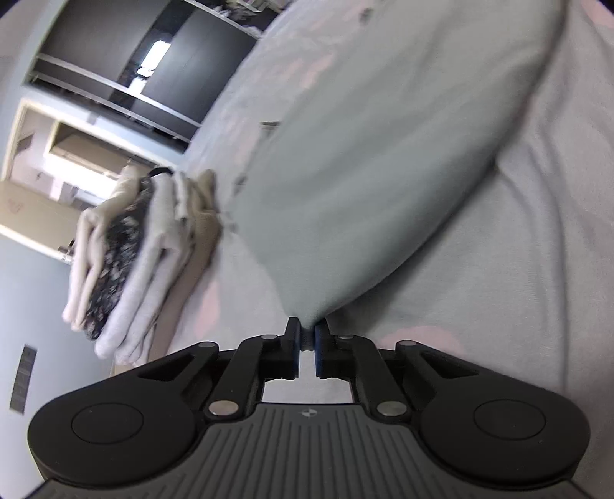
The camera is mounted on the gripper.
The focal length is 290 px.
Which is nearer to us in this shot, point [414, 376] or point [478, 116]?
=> Point [414, 376] is the nearer one.
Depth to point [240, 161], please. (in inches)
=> The camera is 17.8 in from point [240, 161].
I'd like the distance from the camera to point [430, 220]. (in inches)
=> Looks like 5.1 in.
